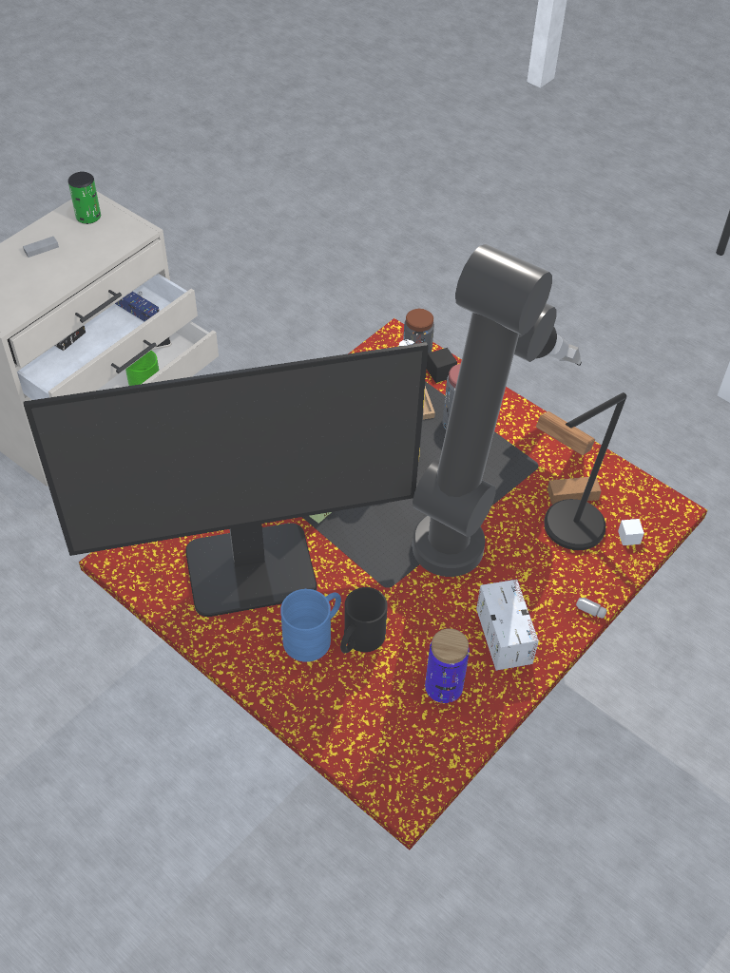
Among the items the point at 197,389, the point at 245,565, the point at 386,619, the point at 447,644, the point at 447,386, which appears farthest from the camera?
the point at 447,386

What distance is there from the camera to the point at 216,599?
6.686 feet

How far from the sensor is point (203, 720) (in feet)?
9.012

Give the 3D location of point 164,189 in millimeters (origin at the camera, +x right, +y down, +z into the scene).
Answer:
(-700, -1039, 4034)

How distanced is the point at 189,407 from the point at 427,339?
30.21 inches

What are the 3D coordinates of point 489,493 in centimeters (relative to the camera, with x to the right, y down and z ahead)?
(21.3, 1.2, 198.2)

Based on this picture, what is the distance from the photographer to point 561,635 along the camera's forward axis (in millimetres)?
2016

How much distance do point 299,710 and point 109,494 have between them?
47.3 centimetres

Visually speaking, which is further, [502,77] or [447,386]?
[502,77]

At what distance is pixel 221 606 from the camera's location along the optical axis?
2028 mm

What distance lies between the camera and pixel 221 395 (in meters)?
1.723

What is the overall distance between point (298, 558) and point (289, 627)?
218 millimetres

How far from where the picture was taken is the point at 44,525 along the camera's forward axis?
3101mm

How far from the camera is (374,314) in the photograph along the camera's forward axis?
11.975 feet

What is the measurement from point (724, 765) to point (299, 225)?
2236 mm

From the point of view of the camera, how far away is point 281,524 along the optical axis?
84.95 inches

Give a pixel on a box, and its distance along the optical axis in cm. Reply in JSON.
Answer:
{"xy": [571, 489], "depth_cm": 218.6}

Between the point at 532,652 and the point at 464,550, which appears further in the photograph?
the point at 464,550
